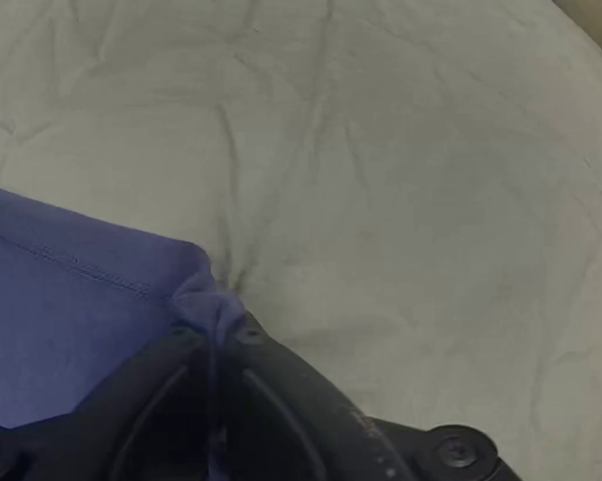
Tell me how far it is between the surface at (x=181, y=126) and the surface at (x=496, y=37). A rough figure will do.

About 290 mm apart.

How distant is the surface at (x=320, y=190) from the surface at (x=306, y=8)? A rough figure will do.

115 mm or so.

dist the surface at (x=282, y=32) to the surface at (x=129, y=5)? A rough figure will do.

82 mm

